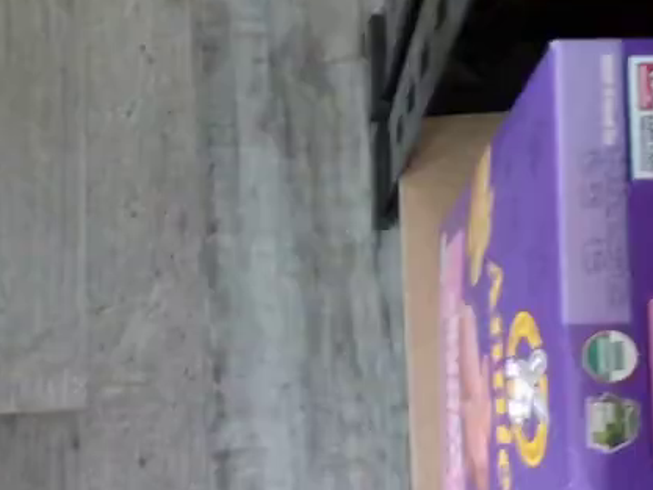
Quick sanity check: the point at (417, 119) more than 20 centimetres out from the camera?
yes
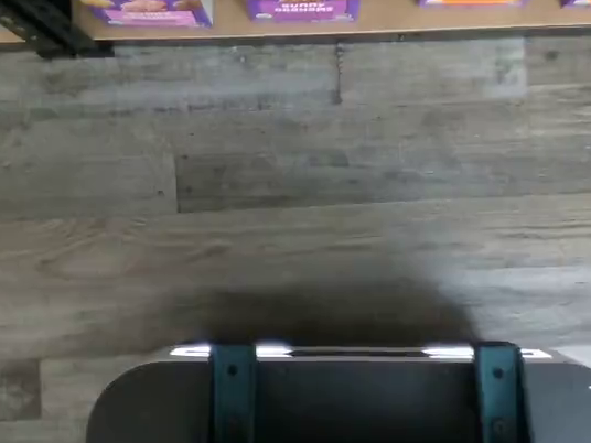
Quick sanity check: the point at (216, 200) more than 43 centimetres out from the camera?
yes
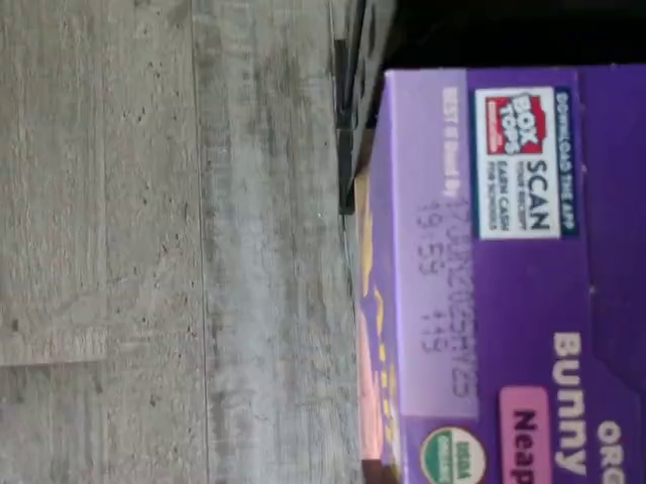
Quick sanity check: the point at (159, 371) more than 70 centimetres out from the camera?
no
